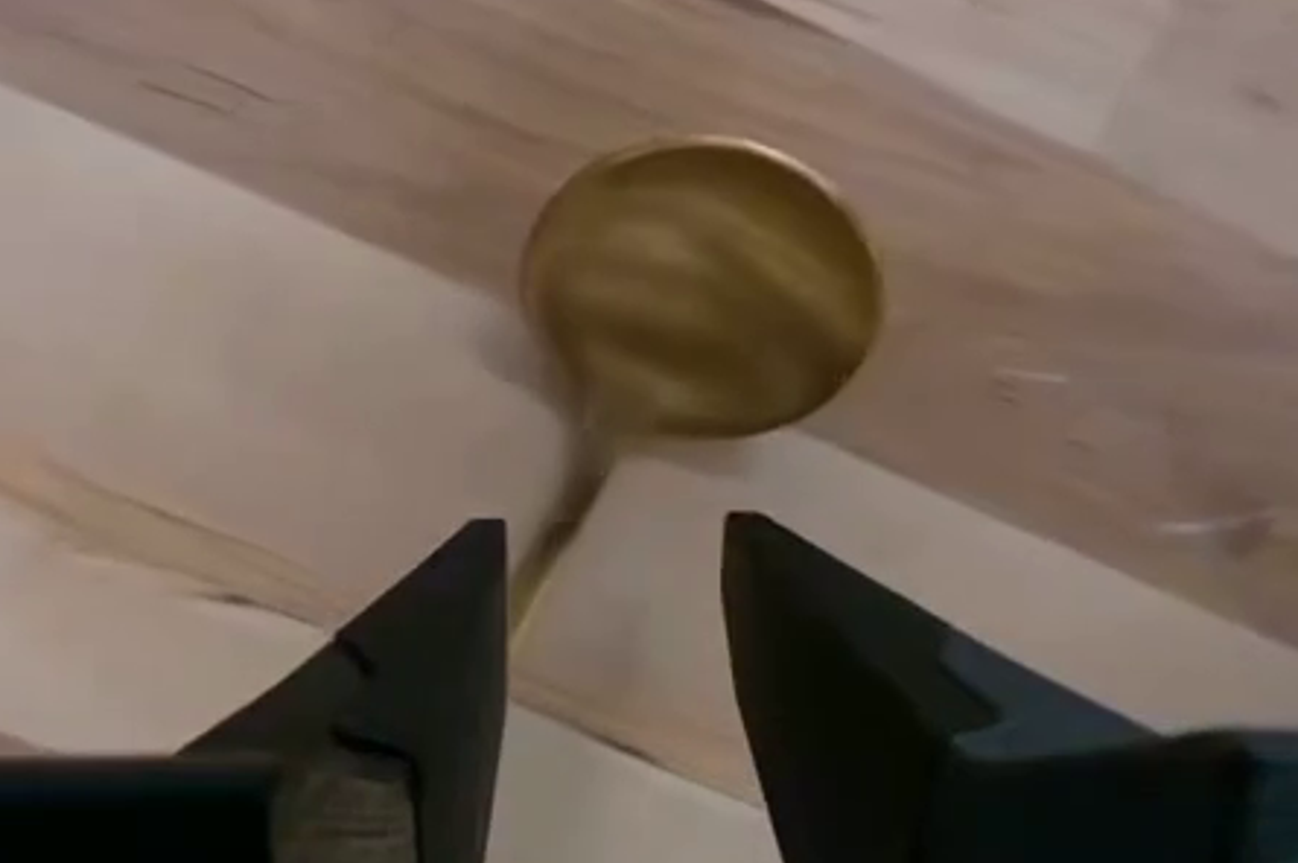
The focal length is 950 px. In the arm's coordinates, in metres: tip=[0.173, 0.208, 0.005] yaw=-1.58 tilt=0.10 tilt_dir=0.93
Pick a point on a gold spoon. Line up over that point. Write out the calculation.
Gold spoon: at (701, 272)
Where the gripper would land: (618, 490)
Gap right in the picture: about 0.010 m
Gap up in the picture: about 0.030 m
Picture right, in the arm's axes = (cos(yaw), sin(yaw)) = (cos(-1.58), sin(-1.58)) = (-0.009, -1.000)
Picture up, in the arm's axes = (-sin(yaw), cos(yaw)) = (1.000, -0.009)
Move = gap right * picture right + gap up * picture up = 0.010 * (-0.009, -1.000) + 0.030 * (1.000, -0.009) = (0.030, -0.010) m
Goal = tip + move = (0.173, 0.208) + (0.030, -0.010) = (0.203, 0.198) m
Distance to move = sqrt(0.030^2 + (-0.010)^2) = 0.032 m
Lined up before the move (within 0.02 m)? 0.032 >= 0.02, so no
